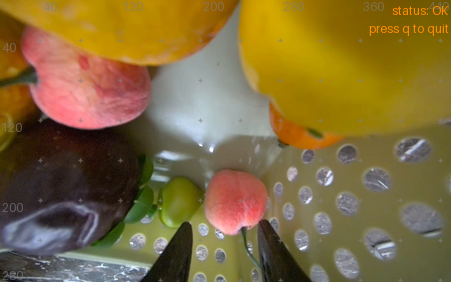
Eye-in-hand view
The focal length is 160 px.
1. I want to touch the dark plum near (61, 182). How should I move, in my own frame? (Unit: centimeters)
6.0 centimeters left, 4.7 centimeters up and 1.5 centimeters back, gripper frame.
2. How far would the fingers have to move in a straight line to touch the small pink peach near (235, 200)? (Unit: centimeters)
I'd put it at 1.8 centimeters.
